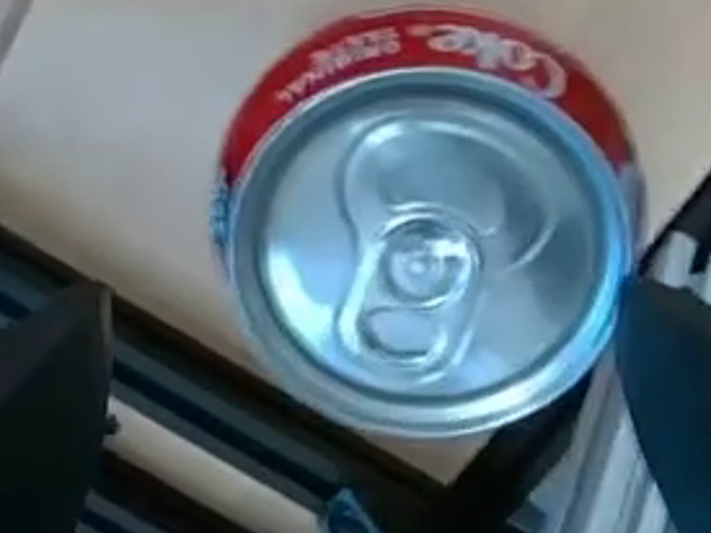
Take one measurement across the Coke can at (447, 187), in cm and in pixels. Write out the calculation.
Real size ≈ 6.2 cm
Endpoints: (305, 402), (544, 43)
Apparent size = sqrt((544 - 305)^2 + (402 - 43)^2) = 431 px
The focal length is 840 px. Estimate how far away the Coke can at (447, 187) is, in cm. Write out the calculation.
Distance = focal length * real size / apparent size = 840 * 6.2 / 431 = 12.1 cm
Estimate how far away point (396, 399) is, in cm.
12.3
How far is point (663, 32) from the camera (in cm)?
21.8
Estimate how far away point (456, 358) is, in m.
0.12
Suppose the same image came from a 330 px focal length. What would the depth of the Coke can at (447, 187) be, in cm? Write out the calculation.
Distance = focal length * real size / apparent size = 330 * 6.2 / 431 = 4.7 cm
